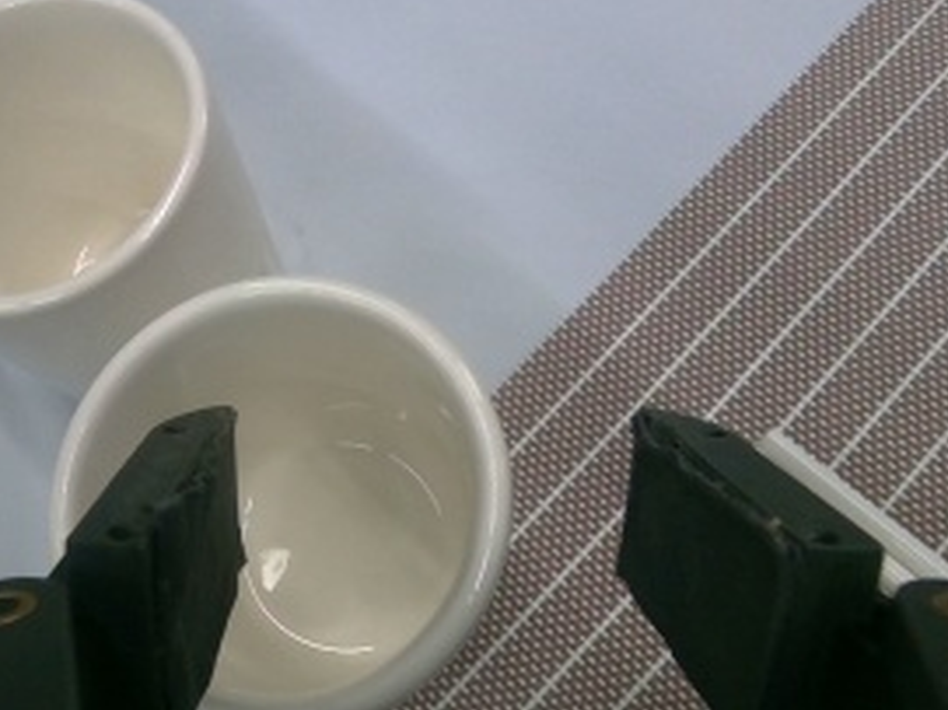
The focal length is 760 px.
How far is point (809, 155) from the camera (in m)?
0.182
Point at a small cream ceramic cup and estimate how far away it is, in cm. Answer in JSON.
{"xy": [288, 498], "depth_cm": 17.2}
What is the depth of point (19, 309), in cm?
11.6
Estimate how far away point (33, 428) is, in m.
0.184
